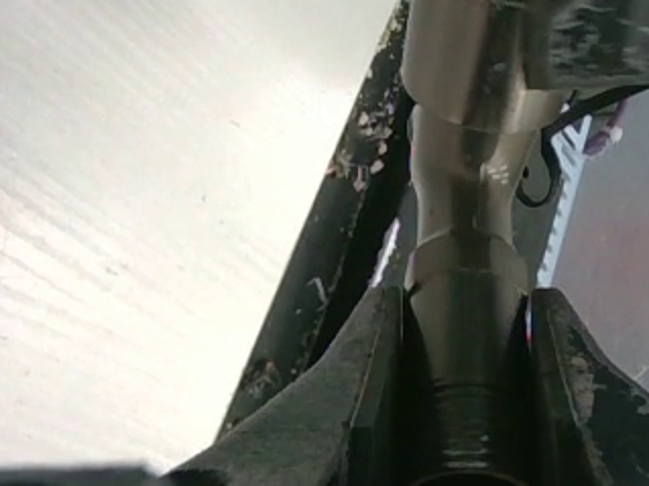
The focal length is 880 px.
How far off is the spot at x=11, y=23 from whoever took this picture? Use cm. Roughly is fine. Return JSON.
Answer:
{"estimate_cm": 25}
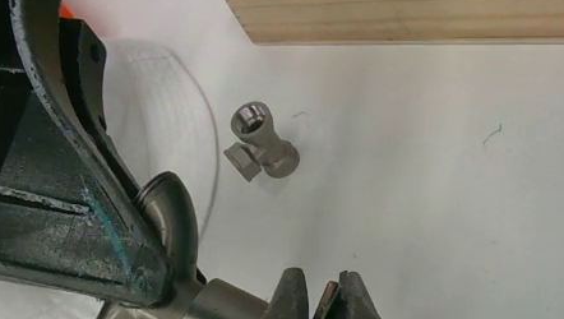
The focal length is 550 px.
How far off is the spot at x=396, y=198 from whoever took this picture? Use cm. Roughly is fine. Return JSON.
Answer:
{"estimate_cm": 33}
